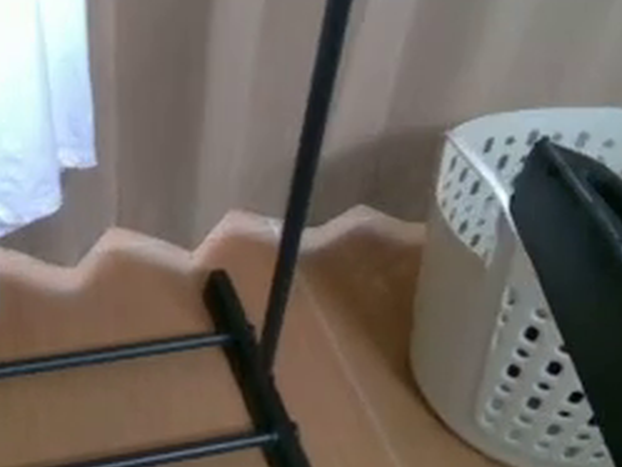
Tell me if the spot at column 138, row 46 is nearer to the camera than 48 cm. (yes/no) no
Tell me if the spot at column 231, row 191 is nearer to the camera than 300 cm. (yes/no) yes
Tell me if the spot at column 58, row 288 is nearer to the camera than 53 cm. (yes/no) no
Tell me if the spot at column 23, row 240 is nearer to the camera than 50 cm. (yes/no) no
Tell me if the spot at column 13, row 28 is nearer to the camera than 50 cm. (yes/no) no
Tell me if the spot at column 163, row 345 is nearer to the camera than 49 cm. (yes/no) no
